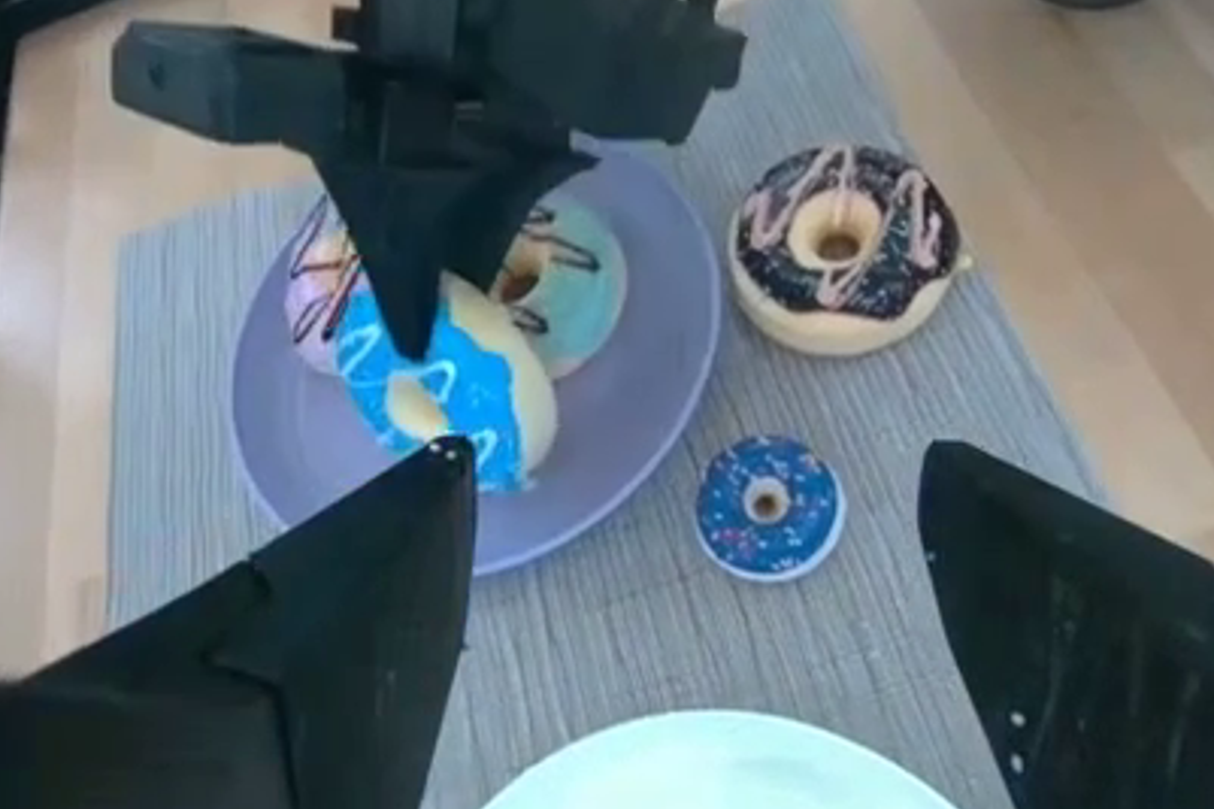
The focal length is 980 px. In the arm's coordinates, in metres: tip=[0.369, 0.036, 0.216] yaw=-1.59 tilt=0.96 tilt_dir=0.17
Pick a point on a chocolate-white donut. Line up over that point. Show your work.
Chocolate-white donut: pixel (843, 249)
Going straight down, the gripper lands at: (843, 791)
Offset right in the image ≈ 0.022 m
Offset up in the image ≈ 0.186 m
Image right, in the arm's axes = (cos(yaw), sin(yaw)) = (cos(-1.59), sin(-1.59)) = (-0.019, -1.000)
Image up, in the arm's axes = (-sin(yaw), cos(yaw)) = (1.000, -0.019)
Move = offset right × image right + offset up × image up = 0.022 × (-0.019, -1.000) + 0.186 × (1.000, -0.019) = (0.186, -0.026) m
Goal = tip + move = (0.369, 0.036) + (0.186, -0.026) = (0.555, 0.010) m
Distance to move = √(0.186² + (-0.026)²) = 0.188 m
Already lined up (within 0.02 m)? 0.188 ≥ 0.02, so no
